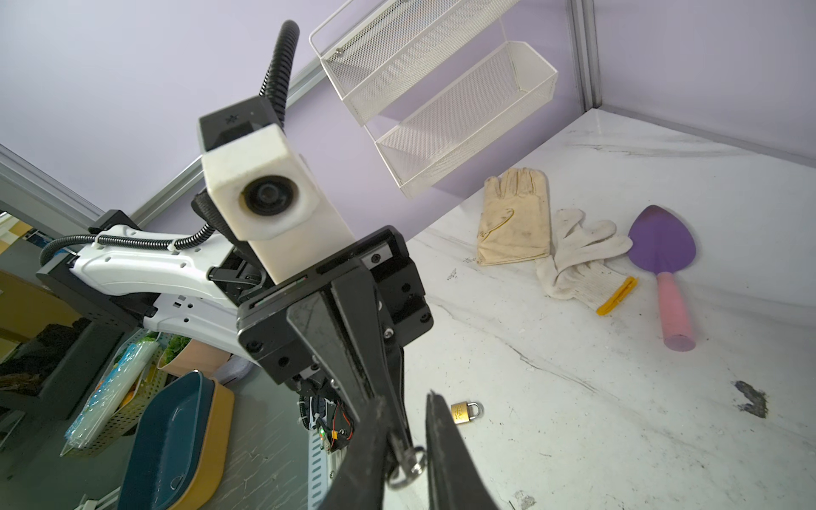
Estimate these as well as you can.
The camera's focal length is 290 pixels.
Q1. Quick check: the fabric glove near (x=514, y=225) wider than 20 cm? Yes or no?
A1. no

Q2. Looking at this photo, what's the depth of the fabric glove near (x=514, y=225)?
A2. 57.0 cm

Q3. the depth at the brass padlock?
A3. 40.7 cm

